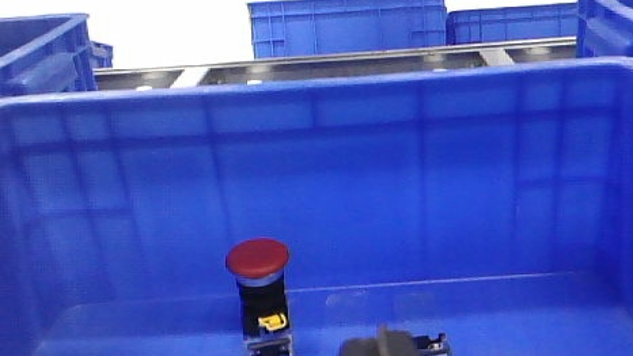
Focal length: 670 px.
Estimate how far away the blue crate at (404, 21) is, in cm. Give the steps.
True size ~ 41.5 cm
Edges: (252, 30), (444, 18)
Apparent size = sqrt((444 - 252)**2 + (30 - 18)**2) = 192 px
Distance = focal length * true size / apparent size = 670 * 41.5 / 192 = 144.8 cm
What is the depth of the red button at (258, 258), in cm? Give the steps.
True size ~ 3.7 cm
Edges: (227, 258), (288, 258)
Apparent size = 288 - 227 = 61 px
Distance = focal length * true size / apparent size = 670 * 3.7 / 61 = 40.6 cm
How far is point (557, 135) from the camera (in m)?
0.447
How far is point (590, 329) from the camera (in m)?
0.438
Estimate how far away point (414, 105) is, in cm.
43.4
